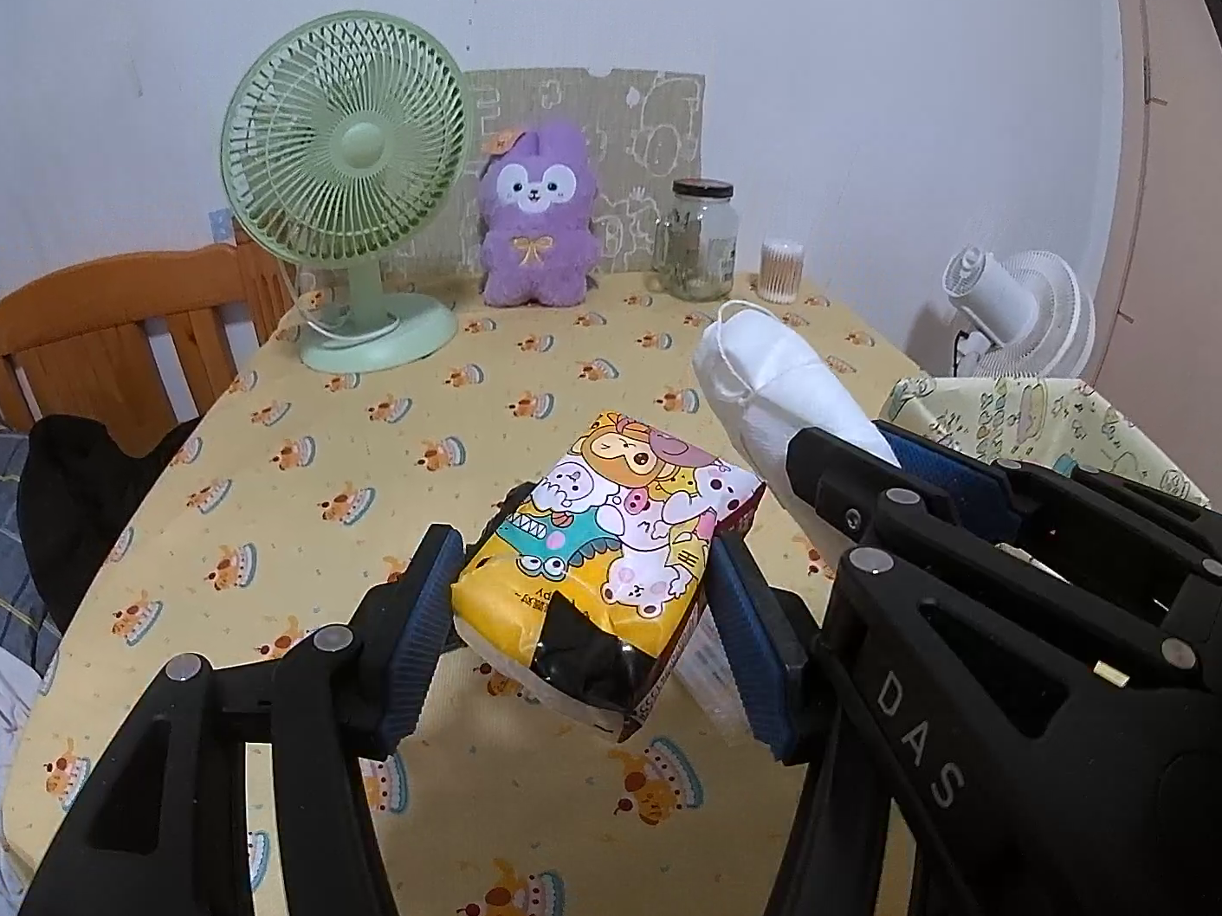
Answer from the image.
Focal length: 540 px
[INFO] farther target (the green desk fan located at (x=350, y=126), the cartoon-printed yellow packet located at (x=576, y=596)): the green desk fan
[INFO] width (the purple plush rabbit located at (x=538, y=190)): 12.4 centimetres
